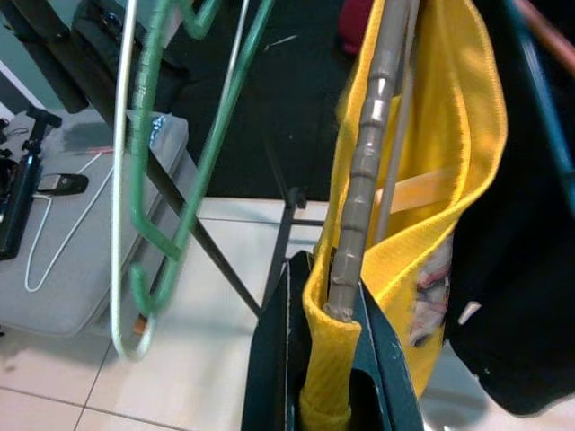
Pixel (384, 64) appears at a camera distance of 7 centimeters.
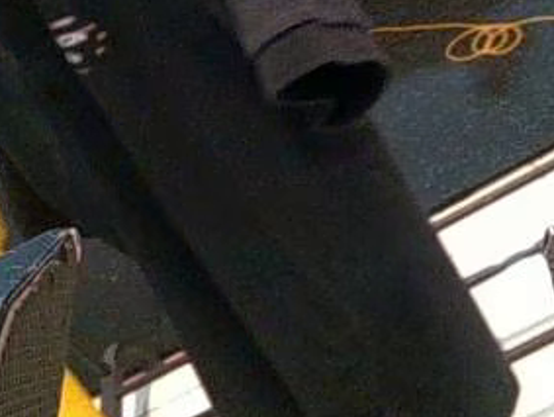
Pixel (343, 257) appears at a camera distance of 54 centimeters.
